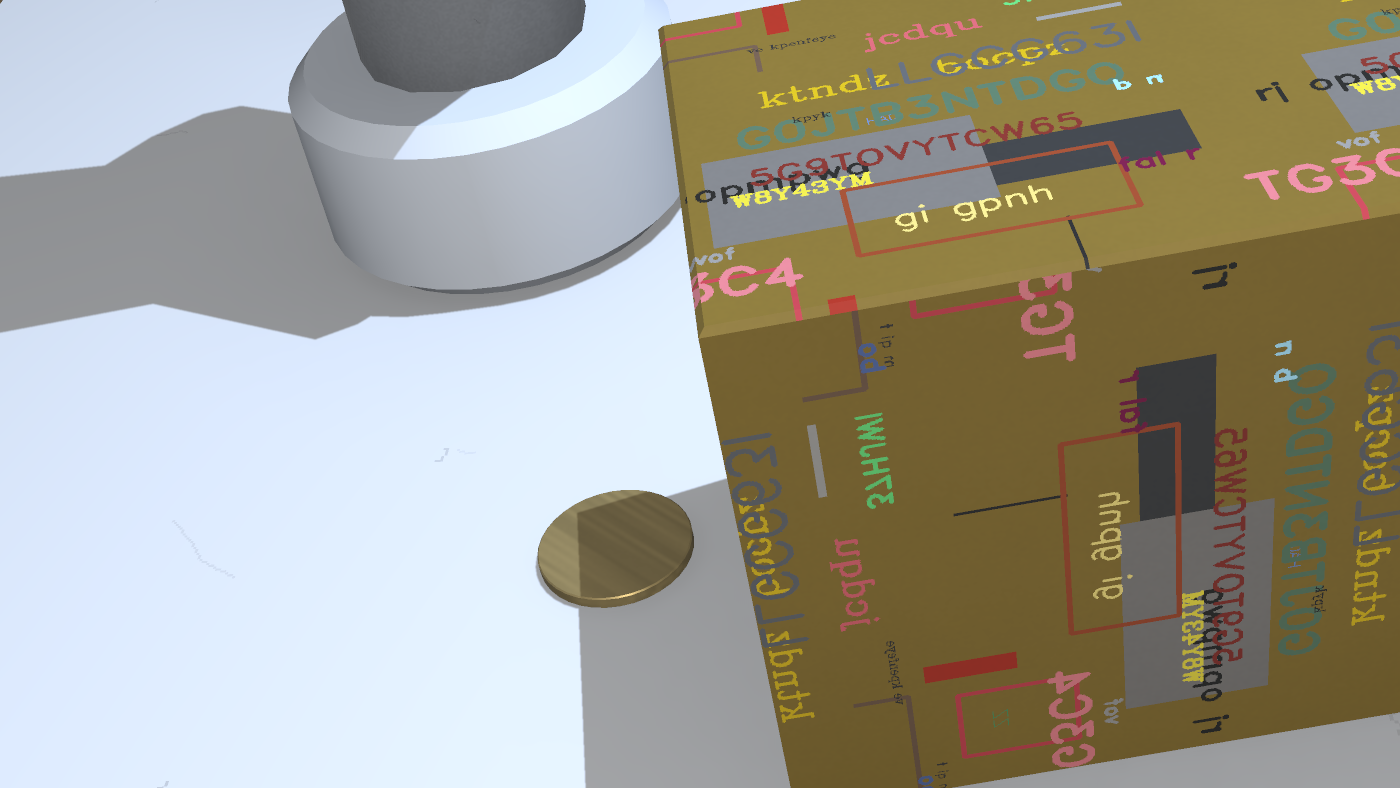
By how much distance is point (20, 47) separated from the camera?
44.9cm

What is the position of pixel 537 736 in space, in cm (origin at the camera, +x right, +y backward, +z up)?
(-2.2, -25.3, -4.6)

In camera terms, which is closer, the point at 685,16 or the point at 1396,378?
the point at 1396,378

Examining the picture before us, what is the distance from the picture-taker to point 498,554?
283 mm

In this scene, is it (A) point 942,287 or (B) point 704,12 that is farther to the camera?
(B) point 704,12

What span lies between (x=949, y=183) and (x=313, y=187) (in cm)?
20.3

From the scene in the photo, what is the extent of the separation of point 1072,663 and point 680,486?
0.08 metres

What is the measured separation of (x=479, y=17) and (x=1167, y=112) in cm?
14.4

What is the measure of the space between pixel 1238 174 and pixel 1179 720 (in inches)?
2.83

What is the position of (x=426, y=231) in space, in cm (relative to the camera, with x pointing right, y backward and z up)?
(-4.7, -32.5, 2.8)

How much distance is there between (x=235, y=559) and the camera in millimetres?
291

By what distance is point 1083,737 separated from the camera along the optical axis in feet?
0.76

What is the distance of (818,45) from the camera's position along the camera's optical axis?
0.23 metres

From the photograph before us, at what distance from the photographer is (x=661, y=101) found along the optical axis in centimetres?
33.2

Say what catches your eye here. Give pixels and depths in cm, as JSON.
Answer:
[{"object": "coin", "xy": [615, 548], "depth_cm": 27.6}]

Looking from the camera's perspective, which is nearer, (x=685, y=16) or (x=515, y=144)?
(x=515, y=144)

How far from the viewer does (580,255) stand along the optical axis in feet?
1.08

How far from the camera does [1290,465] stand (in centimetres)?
20.6
